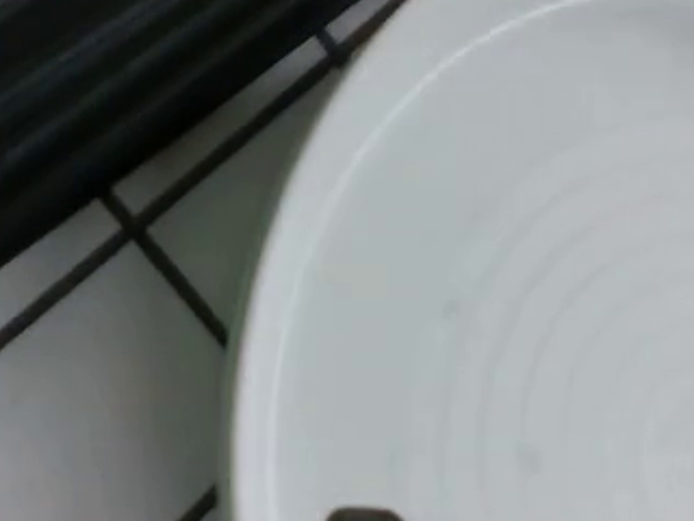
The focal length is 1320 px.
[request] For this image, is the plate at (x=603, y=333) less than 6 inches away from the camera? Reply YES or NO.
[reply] NO
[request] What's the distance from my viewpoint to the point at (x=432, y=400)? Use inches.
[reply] The camera is 11.4 inches from the point at (x=432, y=400).
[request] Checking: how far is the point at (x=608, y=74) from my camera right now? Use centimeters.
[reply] It's roughly 31.3 centimeters from the lens.
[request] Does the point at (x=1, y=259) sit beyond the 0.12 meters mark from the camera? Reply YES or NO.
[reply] YES
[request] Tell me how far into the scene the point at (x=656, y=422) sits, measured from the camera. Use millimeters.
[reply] Around 318 millimeters.
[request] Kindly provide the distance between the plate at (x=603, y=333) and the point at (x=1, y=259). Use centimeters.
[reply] approx 14.0 centimeters
